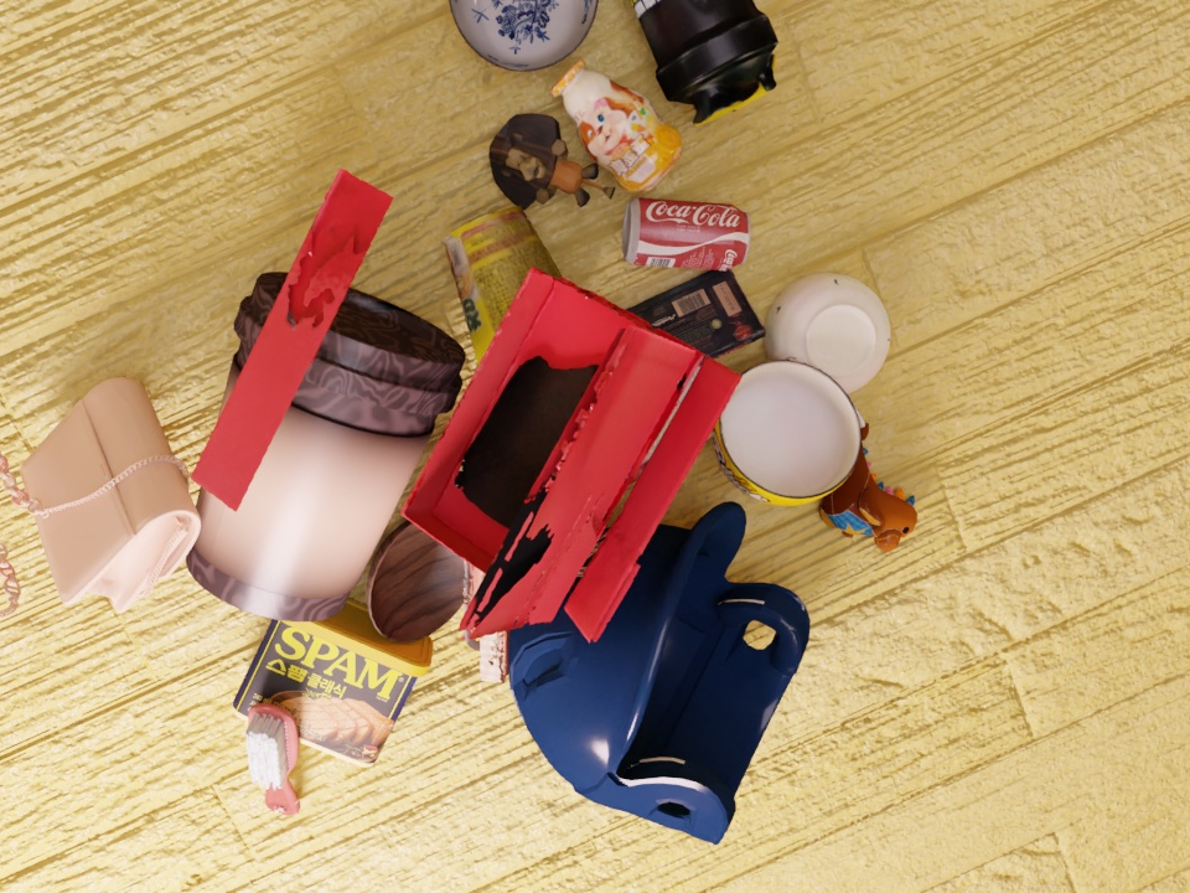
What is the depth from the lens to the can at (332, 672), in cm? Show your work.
Edge pixels: (260, 641), (403, 707)
True size parallel to the image plane ≈ 13.1 cm
Apparent size = √((403 - 260)² + (707 - 641)²) = 157 px
Focal length ≈ 1140 px
Depth = focal length · true size / apparent size = 1140 · 13.1 / 157 = 95.1 cm
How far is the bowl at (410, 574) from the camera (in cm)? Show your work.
Edge pixels: (406, 521), (406, 643)
True size parallel to the image plane ≈ 10.1 cm
Apparent size = 643 - 521 = 122 px
Depth = focal length · true size / apparent size = 1140 · 10.1 / 122 = 94.4 cm
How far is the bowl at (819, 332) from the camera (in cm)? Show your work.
Edge pixels: (770, 308), (887, 356)
True size parallel to the image plane ≈ 10.5 cm
Apparent size = √((887 - 770)² + (356 - 308)²) = 126 px
Depth = focal length · true size / apparent size = 1140 · 10.5 / 126 = 95.0 cm
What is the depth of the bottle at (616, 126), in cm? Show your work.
Edge pixels: (564, 74), (664, 178)
True size parallel to the image plane ≈ 11.2 cm
Apparent size = √((664 - 564)² + (178 - 74)²) = 144 px
Depth = focal length · true size / apparent size = 1140 · 11.2 / 144 = 88.7 cm
